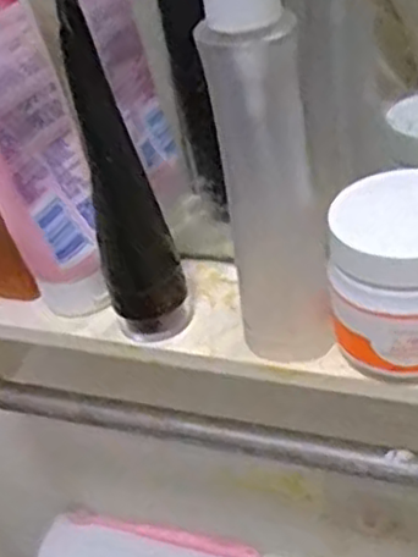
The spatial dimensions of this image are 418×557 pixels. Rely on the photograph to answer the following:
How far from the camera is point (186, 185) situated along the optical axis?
51.7cm

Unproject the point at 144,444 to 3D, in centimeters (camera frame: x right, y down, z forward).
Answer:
(-6.0, 15.4, 75.2)

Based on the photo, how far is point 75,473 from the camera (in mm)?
747

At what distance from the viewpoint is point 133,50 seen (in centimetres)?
48.4

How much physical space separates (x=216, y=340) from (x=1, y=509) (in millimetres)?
411

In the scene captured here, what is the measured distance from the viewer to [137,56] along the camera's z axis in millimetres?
487

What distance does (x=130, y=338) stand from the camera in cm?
42.6

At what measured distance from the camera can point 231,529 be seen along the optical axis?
736 millimetres

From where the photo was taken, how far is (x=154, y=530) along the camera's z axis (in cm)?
69.7

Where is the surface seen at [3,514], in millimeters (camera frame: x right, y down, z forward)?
(-184, 212, 729)

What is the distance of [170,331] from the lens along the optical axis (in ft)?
1.371

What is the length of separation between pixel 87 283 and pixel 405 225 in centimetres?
17.8

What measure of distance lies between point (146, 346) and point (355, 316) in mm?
118

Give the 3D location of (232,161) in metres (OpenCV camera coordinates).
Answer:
(0.011, -0.047, 0.346)

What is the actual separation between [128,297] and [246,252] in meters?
0.066

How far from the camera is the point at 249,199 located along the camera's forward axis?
362mm

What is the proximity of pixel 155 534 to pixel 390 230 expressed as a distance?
0.454m

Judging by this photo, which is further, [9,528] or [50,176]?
[9,528]

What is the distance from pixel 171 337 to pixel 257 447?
82 mm

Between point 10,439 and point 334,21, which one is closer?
point 334,21
